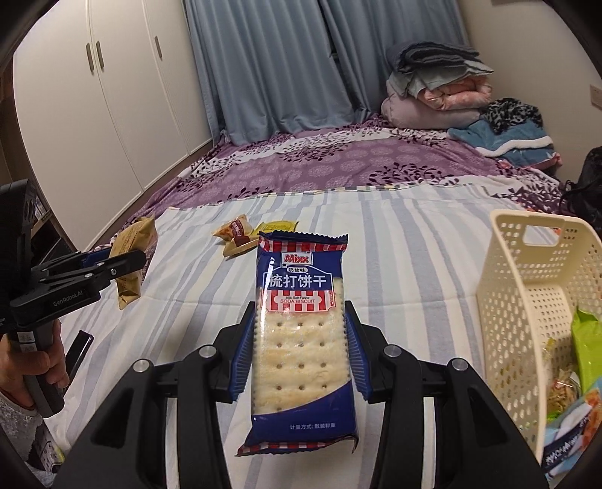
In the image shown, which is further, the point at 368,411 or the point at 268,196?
the point at 268,196

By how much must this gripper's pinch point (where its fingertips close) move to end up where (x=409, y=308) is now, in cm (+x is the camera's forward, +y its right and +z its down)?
(11.0, 12.5, 3.3)

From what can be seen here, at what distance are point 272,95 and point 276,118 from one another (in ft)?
0.544

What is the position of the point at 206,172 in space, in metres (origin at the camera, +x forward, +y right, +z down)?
(1.140, -0.509, -0.410)

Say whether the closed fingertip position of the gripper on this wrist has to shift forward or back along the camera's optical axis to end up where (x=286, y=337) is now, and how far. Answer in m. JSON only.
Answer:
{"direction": "back", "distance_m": 0.029}

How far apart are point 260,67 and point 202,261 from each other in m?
1.381

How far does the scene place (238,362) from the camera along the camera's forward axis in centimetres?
7.4

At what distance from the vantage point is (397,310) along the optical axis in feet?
0.797

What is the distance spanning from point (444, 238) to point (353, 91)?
1269 millimetres

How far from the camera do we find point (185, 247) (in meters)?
0.479

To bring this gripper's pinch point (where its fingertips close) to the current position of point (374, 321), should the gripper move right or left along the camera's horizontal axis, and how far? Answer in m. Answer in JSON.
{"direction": "right", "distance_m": 0.082}

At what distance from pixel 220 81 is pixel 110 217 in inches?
43.50

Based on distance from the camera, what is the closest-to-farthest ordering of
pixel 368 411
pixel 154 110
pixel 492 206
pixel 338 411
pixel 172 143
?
1. pixel 338 411
2. pixel 368 411
3. pixel 492 206
4. pixel 154 110
5. pixel 172 143

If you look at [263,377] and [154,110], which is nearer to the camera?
[263,377]

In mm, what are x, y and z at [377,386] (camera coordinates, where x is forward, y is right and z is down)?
(62, 25, 44)

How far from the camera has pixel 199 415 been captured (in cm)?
4.5

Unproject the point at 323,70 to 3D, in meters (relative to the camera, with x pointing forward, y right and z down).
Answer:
(1.087, 0.135, -1.070)

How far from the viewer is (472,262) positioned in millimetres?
260

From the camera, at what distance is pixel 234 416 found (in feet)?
0.603

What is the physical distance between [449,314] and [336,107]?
1404 mm

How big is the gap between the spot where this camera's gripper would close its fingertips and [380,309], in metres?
0.156

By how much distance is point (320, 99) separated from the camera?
1.233 meters

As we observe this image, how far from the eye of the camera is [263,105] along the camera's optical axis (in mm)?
1278

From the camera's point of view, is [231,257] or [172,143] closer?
[231,257]

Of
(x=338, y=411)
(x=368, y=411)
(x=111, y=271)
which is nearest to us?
(x=338, y=411)

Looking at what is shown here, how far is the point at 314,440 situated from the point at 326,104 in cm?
153.3

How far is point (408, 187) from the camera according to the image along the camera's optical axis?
61.9 centimetres
